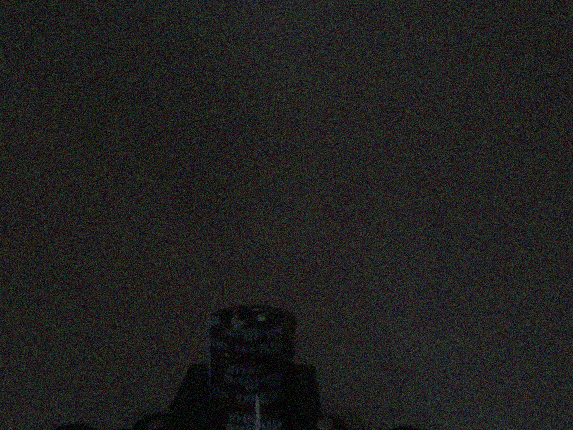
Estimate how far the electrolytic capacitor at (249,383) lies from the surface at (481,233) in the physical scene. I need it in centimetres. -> 20.5 cm
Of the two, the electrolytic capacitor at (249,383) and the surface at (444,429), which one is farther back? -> the surface at (444,429)
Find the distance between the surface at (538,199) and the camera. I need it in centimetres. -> 27.6 cm
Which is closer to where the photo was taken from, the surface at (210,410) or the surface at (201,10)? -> the surface at (210,410)
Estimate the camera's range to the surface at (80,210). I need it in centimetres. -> 28.7 cm
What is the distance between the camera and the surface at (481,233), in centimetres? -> 28.0 cm
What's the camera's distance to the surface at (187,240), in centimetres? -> 28.7 cm
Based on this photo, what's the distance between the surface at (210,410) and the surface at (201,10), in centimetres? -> 22.7 cm
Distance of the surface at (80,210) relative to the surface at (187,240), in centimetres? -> 7.3 cm
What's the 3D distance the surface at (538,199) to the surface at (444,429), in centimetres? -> 16.6 cm
